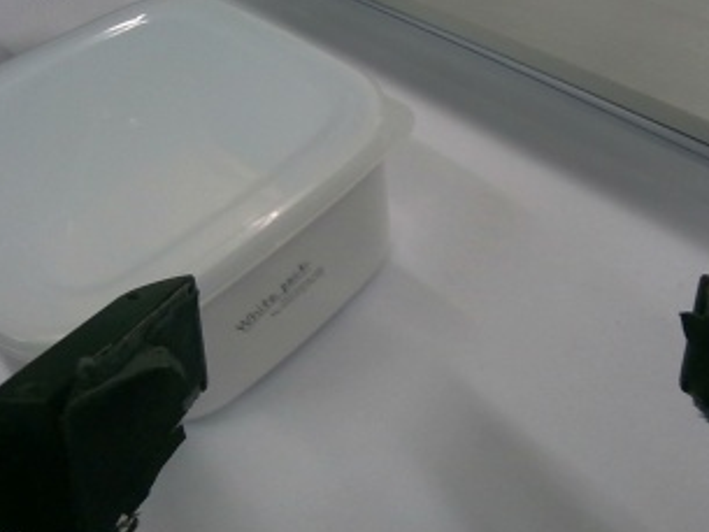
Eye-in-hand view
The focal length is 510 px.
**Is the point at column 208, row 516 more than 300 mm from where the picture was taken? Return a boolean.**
False

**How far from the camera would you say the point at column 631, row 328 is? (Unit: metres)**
0.158 m.

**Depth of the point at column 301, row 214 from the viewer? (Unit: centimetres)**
12.8 cm.

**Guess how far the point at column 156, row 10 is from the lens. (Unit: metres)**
0.170 m.

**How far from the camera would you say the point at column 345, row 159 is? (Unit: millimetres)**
132 mm.

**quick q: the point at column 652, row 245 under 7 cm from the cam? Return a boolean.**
False

